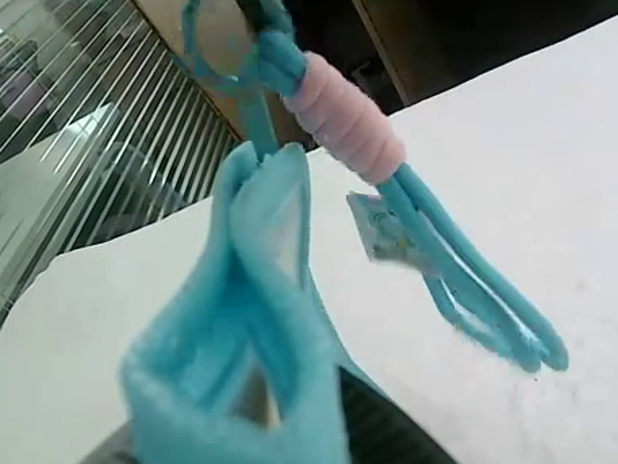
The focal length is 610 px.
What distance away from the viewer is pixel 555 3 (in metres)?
1.316

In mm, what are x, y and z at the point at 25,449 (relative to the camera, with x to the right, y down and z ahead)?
(-167, 128, 361)

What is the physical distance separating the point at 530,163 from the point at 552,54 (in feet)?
0.273

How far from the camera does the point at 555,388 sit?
237mm

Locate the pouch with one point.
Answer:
(242, 336)

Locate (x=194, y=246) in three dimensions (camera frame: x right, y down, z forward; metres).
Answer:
(-0.076, 0.010, 0.405)

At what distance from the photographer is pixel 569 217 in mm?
280

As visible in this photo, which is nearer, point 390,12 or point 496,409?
point 496,409

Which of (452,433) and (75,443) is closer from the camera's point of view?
(452,433)

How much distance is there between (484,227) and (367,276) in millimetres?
63

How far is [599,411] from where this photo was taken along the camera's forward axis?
0.737 ft

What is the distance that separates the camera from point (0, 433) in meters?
0.380

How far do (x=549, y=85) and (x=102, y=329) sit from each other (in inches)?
12.15

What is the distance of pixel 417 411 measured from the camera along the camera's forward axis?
0.847 feet

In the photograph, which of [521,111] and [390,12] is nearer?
[521,111]

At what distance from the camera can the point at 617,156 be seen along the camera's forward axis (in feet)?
0.946

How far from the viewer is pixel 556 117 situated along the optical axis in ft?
1.054

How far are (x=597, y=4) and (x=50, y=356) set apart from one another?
130.5 centimetres
